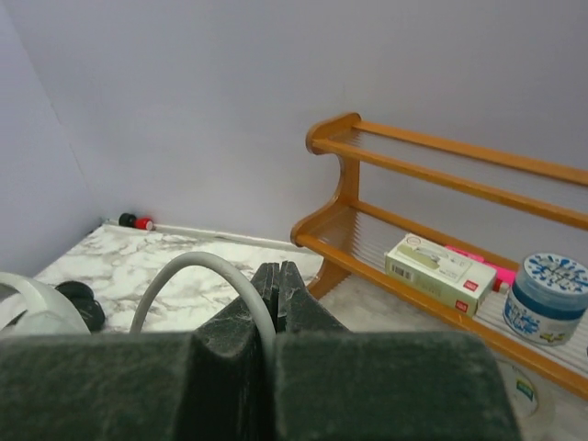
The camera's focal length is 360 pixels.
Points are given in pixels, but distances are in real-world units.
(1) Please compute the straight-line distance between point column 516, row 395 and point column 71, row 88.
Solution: 37.0 inches.
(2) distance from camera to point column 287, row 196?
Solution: 28.5 inches.
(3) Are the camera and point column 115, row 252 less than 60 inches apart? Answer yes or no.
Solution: Yes.
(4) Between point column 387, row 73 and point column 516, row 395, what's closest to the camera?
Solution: Point column 516, row 395.
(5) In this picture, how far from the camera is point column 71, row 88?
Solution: 29.2 inches.
